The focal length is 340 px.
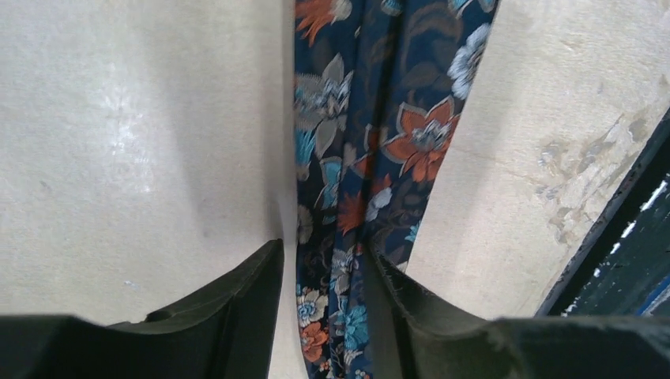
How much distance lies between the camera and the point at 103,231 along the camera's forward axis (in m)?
0.135

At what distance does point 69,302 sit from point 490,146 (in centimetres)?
19.9

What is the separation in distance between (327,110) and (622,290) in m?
0.242

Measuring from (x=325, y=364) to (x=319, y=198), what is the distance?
0.344 feet

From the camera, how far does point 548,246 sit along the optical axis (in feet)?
0.633

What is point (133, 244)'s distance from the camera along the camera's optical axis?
0.141m

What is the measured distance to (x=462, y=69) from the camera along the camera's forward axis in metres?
0.114

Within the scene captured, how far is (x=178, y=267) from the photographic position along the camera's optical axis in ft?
0.498

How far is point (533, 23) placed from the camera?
4.77 inches

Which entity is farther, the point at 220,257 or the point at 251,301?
the point at 220,257

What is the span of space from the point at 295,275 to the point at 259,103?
0.087 metres

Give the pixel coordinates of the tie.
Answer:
[355, 158]

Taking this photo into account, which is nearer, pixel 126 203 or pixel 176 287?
pixel 126 203

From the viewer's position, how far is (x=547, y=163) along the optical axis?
158mm

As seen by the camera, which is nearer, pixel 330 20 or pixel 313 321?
pixel 330 20

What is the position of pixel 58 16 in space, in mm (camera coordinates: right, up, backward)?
(-79, 49, -95)

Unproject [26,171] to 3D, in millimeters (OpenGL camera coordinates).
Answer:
(-109, 7, -117)

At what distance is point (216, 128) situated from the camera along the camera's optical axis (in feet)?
0.397
